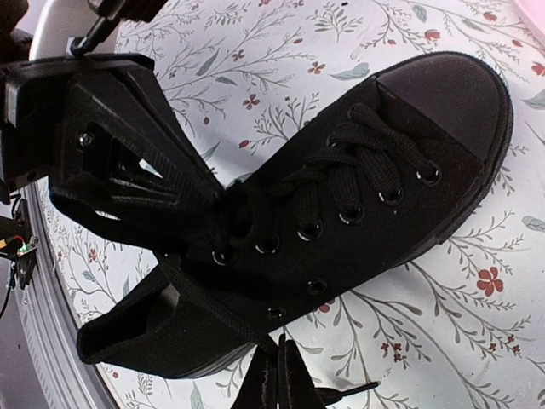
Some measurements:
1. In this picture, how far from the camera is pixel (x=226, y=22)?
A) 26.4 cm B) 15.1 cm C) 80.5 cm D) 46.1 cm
A) 26.4 cm
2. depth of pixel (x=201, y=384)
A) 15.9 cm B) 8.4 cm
A) 15.9 cm
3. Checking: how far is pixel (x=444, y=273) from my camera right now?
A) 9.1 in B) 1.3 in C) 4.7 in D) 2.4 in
C) 4.7 in
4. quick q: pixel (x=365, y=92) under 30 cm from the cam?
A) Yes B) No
A) Yes
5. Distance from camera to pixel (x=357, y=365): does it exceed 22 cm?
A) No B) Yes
A) No
